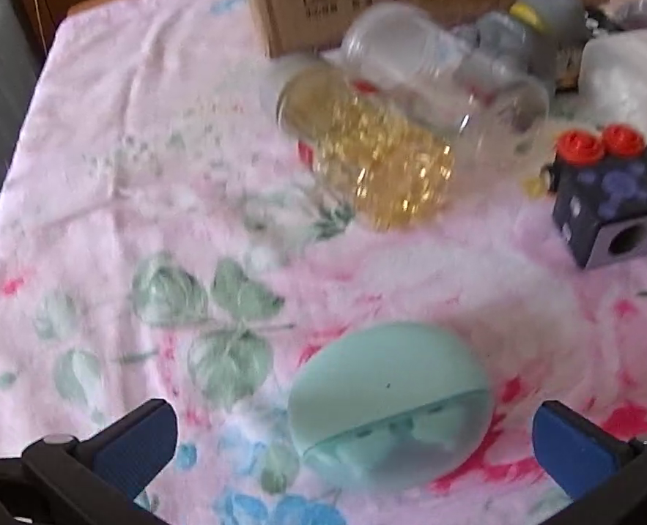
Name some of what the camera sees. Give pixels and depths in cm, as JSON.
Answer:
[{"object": "mint-green egg-shaped case", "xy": [388, 407], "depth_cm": 13.9}, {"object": "cube toy", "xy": [615, 202], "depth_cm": 17.1}]

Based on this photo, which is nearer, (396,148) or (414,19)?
(396,148)

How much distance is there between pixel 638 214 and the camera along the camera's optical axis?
0.17 metres

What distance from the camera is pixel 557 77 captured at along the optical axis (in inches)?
10.14

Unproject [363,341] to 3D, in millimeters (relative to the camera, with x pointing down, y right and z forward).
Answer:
(23, 11, 155)

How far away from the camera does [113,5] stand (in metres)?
0.44

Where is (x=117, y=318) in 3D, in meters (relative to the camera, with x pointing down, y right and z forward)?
(0.022, -0.081, 0.204)

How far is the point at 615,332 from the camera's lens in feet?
0.56

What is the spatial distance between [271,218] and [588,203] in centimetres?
12.6

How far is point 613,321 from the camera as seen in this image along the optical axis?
0.565ft

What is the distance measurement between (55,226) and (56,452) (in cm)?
18.7

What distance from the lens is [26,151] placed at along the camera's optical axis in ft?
0.97

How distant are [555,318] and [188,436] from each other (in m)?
0.13

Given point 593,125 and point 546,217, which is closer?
point 546,217

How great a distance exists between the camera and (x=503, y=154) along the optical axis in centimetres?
23.4

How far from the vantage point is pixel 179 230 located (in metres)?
0.23

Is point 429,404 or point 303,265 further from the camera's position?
point 303,265

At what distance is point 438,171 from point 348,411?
10.5 centimetres
